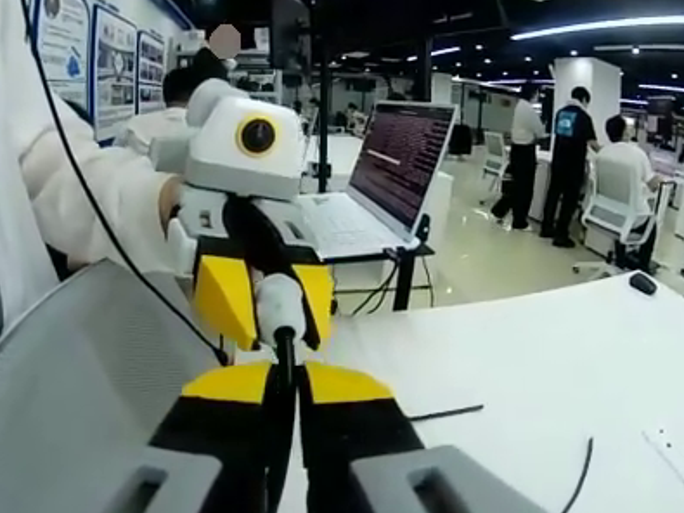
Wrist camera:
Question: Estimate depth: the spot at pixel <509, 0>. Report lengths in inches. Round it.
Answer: 133

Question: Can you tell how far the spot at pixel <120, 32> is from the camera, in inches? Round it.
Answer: 83

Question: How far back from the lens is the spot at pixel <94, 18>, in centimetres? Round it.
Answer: 166

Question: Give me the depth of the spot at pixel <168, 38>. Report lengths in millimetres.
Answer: 3288

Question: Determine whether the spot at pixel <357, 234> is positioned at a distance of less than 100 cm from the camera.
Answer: yes

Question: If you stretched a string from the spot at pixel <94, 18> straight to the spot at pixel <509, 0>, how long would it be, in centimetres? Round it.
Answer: 450

